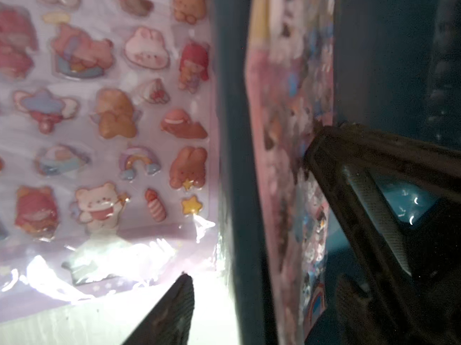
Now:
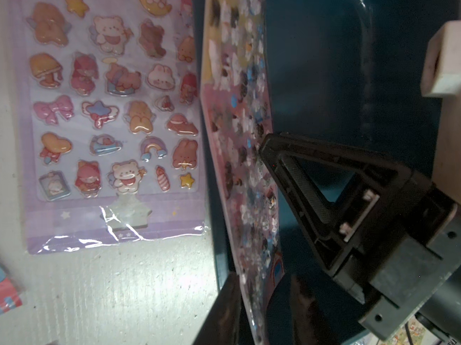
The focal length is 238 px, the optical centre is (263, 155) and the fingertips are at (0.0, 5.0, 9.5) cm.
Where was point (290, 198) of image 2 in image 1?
[359, 242]
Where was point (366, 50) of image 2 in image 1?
[443, 14]
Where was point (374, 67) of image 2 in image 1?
[453, 38]
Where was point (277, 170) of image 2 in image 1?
[338, 190]
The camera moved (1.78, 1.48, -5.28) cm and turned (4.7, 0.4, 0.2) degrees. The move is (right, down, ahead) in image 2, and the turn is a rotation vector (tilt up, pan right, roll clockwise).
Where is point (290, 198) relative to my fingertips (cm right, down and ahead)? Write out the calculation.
In image 1: (359, 242)
Lens distortion: small
With the camera's turn undone = (359, 242) rotated by (-4.7, -0.4, -0.2) degrees = (361, 264)
Parallax in x = 361 - 290 = 71 px
Pixels from centre = 361 - 263 = 98 px
Depth = (focal length × move right - pixels from centre × move ahead) / parallax = (238 × 1.78 - 98 × (-5.28)) / 71 = (423.64 - (-517.44)) / 71 = 941.08 / 71 = 13.3 cm
Right of the camera = (x - centre x) × depth / focal length = (290 - 263) × 13.3 / 238 = 1.5 cm
Down from the camera = (y - centre y) × depth / focal length = (198 - 155) × 13.3 / 238 = 2.4 cm
Offset = (right, down, depth) - fingertips = (1.5, 2.4, 13.3) - (0.0, 5.0, 9.5) = (1.5, -2.6, 3.8) cm
If I closed now, would that point be between the fingertips? no
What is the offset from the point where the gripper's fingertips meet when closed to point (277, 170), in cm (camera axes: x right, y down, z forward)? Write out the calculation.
In image 1: (338, 190)
Lens distortion: small
With the camera's turn undone = (338, 190) rotated by (-4.7, -0.4, -0.2) degrees = (337, 210)
Parallax in x = 337 - 277 = 60 px
Pixels from centre = 337 - 263 = 74 px
Depth = (focal length × move right - pixels from centre × move ahead) / parallax = (238 × 1.78 - 74 × (-5.28)) / 60 = (423.64 - (-390.72)) / 60 = 814.36 / 60 = 13.6 cm
Right of the camera = (x - centre x) × depth / focal length = (277 - 263) × 13.6 / 238 = 0.8 cm
Down from the camera = (y - centre y) × depth / focal length = (170 - 155) × 13.6 / 238 = 0.9 cm
Offset = (right, down, depth) - fingertips = (0.8, 0.9, 13.6) - (0.0, 5.0, 9.5) = (0.8, -4.1, 4.1) cm
If I closed now, would that point be between the fingertips? no
